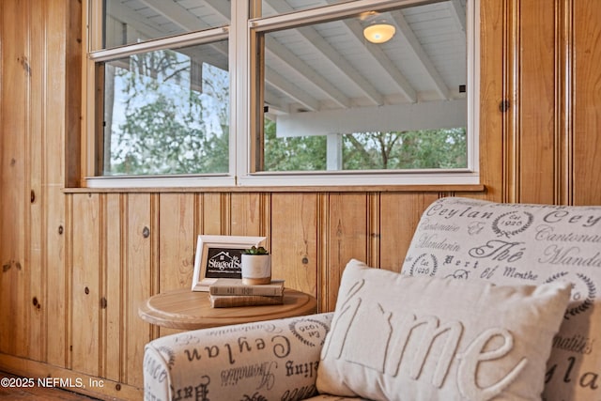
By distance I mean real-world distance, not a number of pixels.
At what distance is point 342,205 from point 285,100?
507mm

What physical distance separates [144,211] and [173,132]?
1.28 feet

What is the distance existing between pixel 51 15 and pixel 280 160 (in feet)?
4.75

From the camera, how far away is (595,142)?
4.37 feet

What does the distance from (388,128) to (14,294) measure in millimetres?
2111

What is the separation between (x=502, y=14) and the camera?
4.77ft

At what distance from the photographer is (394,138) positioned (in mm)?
1671

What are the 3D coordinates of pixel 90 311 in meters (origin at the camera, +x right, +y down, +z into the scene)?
(-1.00, 0.53, 2.15)

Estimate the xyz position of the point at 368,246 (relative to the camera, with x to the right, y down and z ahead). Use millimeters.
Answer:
(245, 166, 1623)

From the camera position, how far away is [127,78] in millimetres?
2240

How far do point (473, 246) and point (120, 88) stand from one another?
74.1 inches

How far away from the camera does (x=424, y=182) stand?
1602 millimetres

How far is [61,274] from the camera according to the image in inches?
88.3

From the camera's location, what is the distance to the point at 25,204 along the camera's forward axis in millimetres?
2346

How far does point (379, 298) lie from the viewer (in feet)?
3.26

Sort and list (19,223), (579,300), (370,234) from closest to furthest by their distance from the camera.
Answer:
(579,300) → (370,234) → (19,223)

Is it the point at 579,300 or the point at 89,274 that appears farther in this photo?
the point at 89,274

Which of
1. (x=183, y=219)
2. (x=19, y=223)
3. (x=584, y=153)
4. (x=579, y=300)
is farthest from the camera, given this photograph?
(x=19, y=223)

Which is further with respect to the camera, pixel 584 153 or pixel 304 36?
pixel 304 36

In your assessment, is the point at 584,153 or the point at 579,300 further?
the point at 584,153

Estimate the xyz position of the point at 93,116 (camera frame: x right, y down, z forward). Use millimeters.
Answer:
(-1049, -424, 2287)

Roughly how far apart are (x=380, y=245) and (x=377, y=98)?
54 cm

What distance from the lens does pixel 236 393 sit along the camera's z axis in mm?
947
